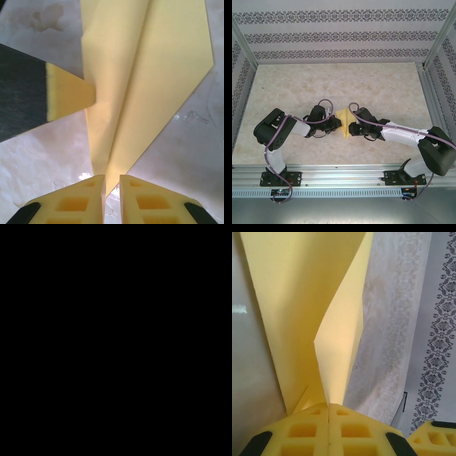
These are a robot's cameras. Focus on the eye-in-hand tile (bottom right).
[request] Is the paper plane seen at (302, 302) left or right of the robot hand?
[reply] left
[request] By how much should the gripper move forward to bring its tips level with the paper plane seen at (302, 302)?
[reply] ~0.3 in
